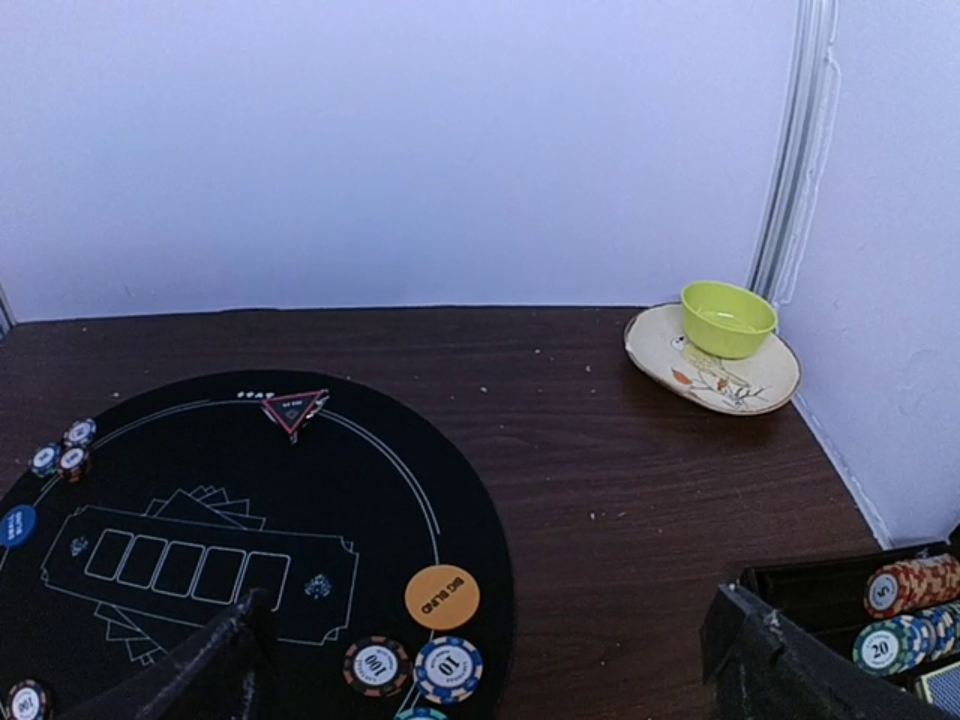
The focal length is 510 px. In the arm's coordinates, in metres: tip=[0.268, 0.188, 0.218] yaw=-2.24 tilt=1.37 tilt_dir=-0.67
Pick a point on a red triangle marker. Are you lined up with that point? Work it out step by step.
Red triangle marker: at (291, 411)
Going straight down, the gripper lands: below the picture
Error right in the picture ≈ -0.181 m
Error up in the picture ≈ 0.287 m
Picture right, in the arm's axes = (cos(yaw), sin(yaw)) = (cos(-2.24), sin(-2.24)) = (-0.620, -0.784)
Picture up, in the arm's axes = (-sin(yaw), cos(yaw)) = (0.784, -0.620)
Move = error right * picture right + error up * picture up = -0.181 * (-0.620, -0.784) + 0.287 * (0.784, -0.620) = (0.337, -0.036) m
New position = tip + move = (0.268, 0.188) + (0.337, -0.036) = (0.605, 0.152) m
Distance to move = sqrt(0.337^2 + (-0.036)^2) = 0.339 m
Lined up (within 0.02 m)? 0.339 >= 0.02, so no
